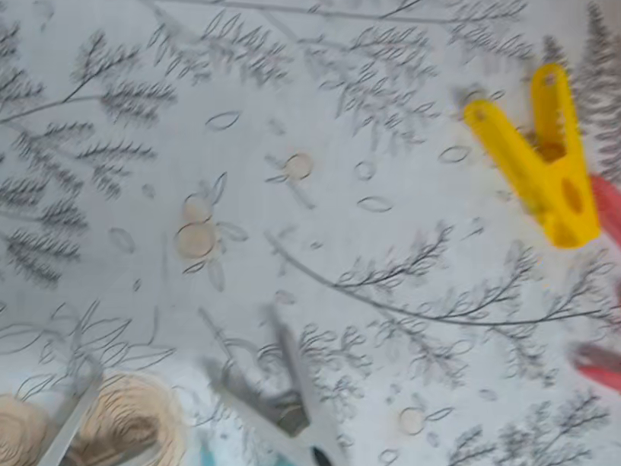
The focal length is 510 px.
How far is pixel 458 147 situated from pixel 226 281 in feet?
0.289

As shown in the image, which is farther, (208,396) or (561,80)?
(561,80)

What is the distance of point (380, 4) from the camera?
0.188 metres

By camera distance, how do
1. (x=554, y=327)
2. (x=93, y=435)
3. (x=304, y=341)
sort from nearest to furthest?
(x=93, y=435) → (x=304, y=341) → (x=554, y=327)

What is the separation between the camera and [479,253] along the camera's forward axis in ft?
0.639

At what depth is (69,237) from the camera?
0.152 meters

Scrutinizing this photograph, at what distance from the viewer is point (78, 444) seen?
15.0 centimetres

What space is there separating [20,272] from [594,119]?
0.198 meters

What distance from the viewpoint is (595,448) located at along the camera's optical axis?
0.203 meters

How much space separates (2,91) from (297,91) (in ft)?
0.317

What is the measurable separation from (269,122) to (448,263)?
2.90 inches

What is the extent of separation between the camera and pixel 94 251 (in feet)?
0.506

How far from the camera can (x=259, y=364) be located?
17.0 centimetres

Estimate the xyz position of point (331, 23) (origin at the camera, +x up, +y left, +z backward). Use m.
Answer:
(0.064, -0.004, -0.183)

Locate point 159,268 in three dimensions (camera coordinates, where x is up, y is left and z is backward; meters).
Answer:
(-0.011, 0.049, -0.161)

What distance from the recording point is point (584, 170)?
19.4 cm

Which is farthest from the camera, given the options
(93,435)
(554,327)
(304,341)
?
(554,327)

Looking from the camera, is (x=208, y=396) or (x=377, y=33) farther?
(x=377, y=33)

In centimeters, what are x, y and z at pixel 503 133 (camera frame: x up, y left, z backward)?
(2.8, -5.6, -18.7)

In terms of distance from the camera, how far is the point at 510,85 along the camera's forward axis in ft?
0.660

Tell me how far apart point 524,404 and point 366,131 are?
10.0 cm

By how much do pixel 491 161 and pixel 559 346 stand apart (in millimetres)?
62

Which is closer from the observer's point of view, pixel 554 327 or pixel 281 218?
pixel 281 218
